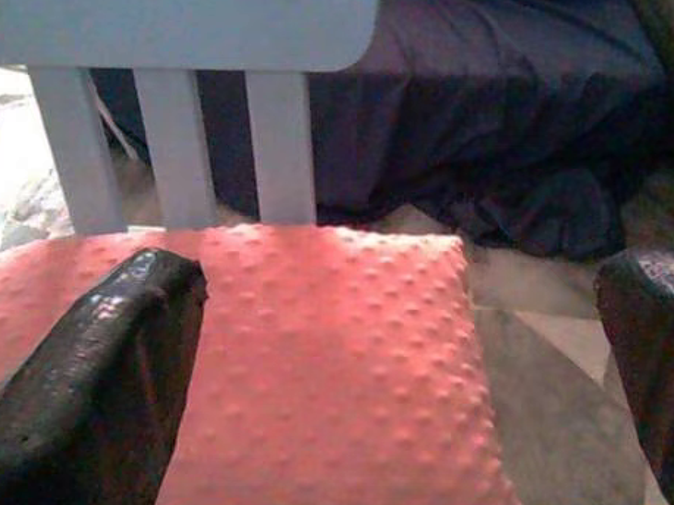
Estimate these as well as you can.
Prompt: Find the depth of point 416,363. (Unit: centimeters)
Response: About 38.7cm

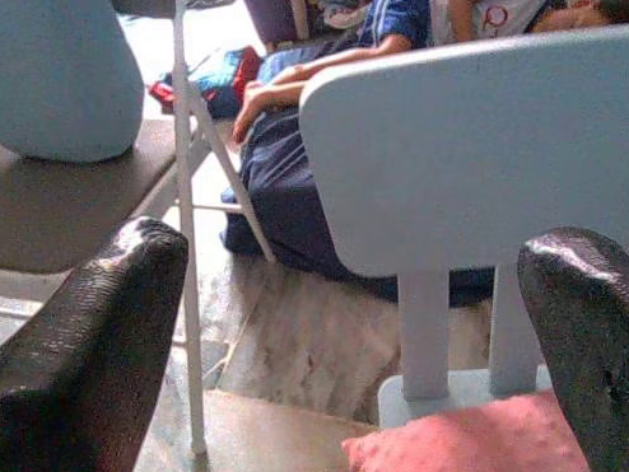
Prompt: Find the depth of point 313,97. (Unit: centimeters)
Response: About 37.3cm

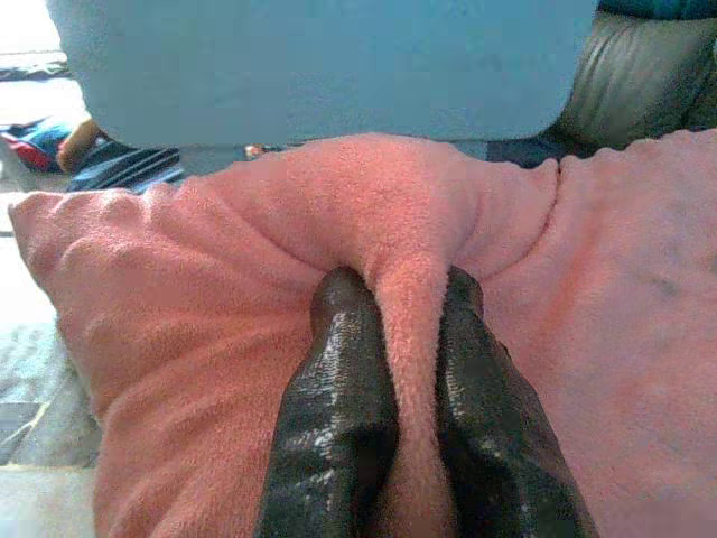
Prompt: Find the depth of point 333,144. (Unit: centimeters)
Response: About 11.0cm

